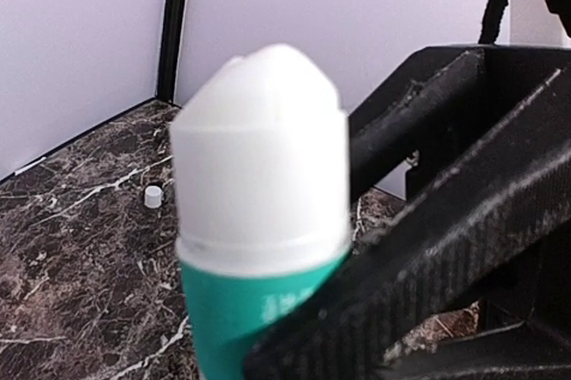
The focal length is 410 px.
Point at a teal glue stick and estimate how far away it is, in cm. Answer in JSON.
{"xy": [259, 138], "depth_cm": 4.0}
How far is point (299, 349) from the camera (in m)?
0.045
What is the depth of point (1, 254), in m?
0.438
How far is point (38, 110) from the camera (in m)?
0.579
